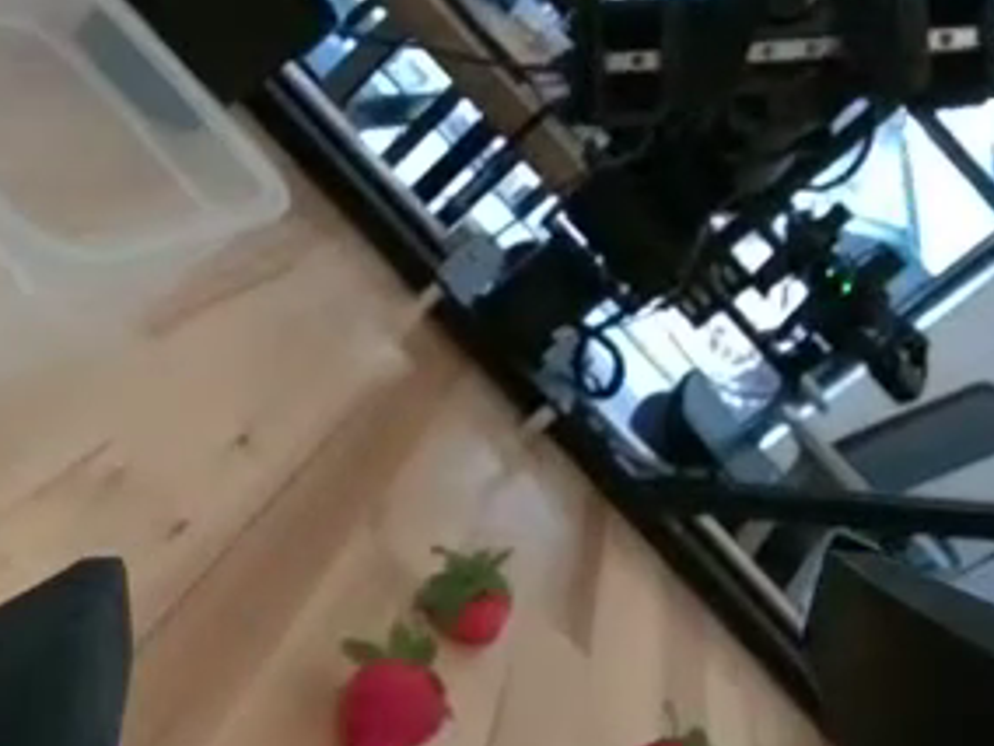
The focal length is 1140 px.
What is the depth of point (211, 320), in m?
0.492
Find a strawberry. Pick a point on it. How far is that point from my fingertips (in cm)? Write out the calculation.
Where the fingertips would meet: pixel (462, 602), depth ≈ 11.0 cm
Strawberry: pixel (397, 695), depth ≈ 36.0 cm
Ahead = object depth - fingertip depth = 36.0 - 11.0 = 25.0 cm
Right of the fingertips ≈ 0.3 cm
Down from the fingertips ≈ 7.3 cm
Total distance = √(ahead² + right² + down²) = √(25.0² + 0.3² + 7.3²) = 26.0 cm
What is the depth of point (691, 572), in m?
0.756
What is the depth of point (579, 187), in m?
0.717
